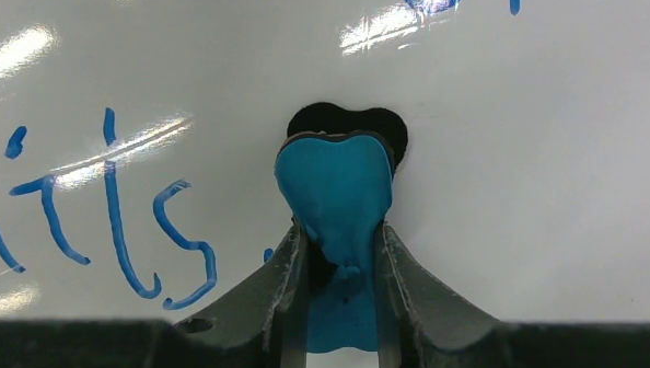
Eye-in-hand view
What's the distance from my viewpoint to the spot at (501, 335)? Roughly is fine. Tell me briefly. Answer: About 3 centimetres.
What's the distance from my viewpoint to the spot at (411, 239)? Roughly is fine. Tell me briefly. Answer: About 17 centimetres.
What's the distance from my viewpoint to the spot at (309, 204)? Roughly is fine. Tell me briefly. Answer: About 13 centimetres.
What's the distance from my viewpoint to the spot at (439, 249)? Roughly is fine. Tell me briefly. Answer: About 17 centimetres.
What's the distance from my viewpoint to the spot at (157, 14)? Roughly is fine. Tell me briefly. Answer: About 14 centimetres.
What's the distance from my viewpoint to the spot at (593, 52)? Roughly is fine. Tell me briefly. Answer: About 15 centimetres.
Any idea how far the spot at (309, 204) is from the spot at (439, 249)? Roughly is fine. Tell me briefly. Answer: That's roughly 6 centimetres.
